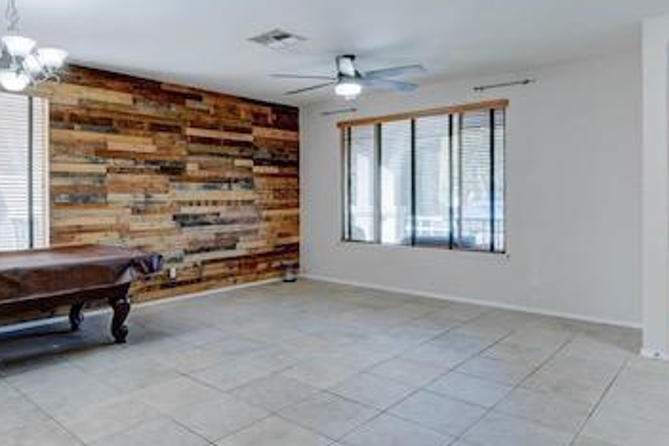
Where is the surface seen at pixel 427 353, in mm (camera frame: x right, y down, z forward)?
(744, 1057, 4179)

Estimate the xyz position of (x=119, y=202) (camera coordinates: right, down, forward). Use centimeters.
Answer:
(-245, -23, 541)

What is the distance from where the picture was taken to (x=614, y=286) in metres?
5.16

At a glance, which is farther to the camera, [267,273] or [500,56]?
[267,273]

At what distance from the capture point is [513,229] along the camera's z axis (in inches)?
226

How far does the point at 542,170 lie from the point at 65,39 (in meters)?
4.91

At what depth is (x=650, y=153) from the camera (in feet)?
13.4

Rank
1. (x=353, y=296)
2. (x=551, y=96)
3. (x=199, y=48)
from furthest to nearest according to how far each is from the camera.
(x=353, y=296) > (x=551, y=96) > (x=199, y=48)

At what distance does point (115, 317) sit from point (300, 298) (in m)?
2.50

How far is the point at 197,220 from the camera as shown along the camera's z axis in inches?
247

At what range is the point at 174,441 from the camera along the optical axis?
2.64m

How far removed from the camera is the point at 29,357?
12.8 feet

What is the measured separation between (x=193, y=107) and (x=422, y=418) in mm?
4686

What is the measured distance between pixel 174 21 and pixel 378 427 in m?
3.28

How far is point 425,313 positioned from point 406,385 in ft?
6.88

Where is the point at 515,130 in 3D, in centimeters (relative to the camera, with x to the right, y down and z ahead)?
(199, -104, 564)

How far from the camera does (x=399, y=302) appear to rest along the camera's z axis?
6.07m

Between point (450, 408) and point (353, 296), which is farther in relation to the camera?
point (353, 296)

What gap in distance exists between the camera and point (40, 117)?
4.77 m

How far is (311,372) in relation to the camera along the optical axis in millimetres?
3692

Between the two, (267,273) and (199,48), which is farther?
(267,273)

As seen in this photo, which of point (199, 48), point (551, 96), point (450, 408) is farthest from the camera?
point (551, 96)

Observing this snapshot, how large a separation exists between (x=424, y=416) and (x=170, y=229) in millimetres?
4016
